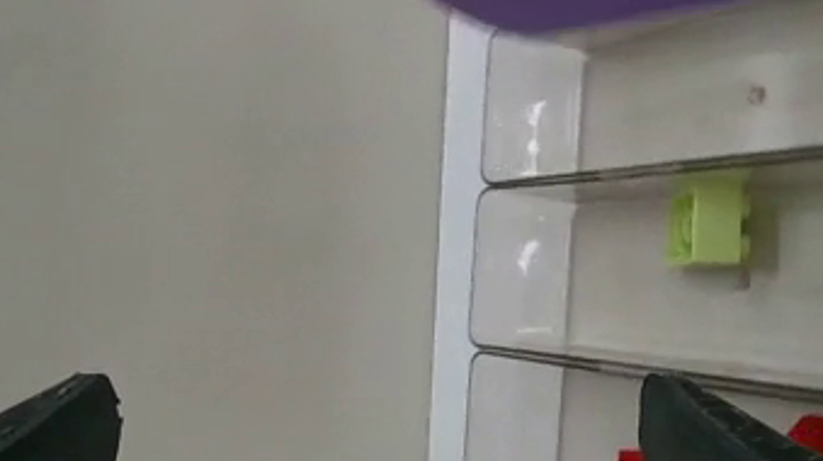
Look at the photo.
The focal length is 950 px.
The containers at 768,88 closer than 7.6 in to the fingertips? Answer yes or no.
No
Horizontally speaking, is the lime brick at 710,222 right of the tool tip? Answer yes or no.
Yes
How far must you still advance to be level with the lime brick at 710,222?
181 mm more.
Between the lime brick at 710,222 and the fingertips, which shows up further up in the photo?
The lime brick at 710,222 is further up in the photo.
